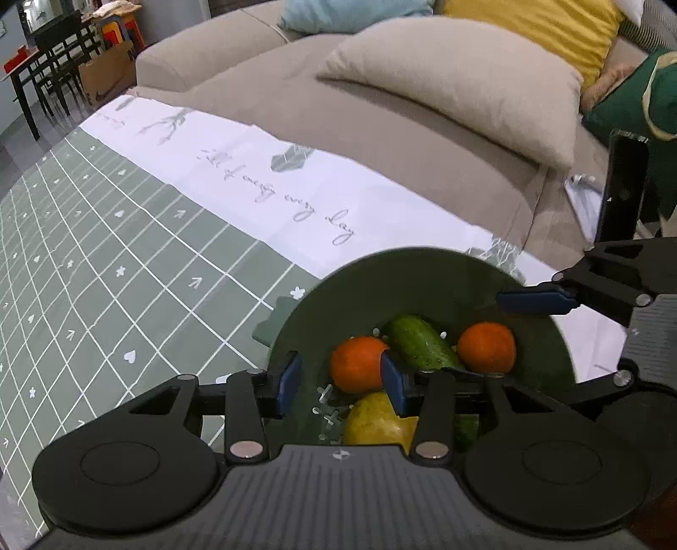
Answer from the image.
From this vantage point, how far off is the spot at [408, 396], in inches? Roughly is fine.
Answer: Its depth is about 4 inches.
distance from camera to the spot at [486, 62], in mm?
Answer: It's roughly 366 millimeters from the lens.
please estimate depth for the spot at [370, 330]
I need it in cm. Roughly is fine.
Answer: 25 centimeters from the camera.
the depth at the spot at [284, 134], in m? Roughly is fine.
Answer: Approximately 0.41 meters.
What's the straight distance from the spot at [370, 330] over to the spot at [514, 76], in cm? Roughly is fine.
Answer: They're about 44 centimeters apart.
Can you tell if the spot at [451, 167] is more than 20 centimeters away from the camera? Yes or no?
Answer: Yes
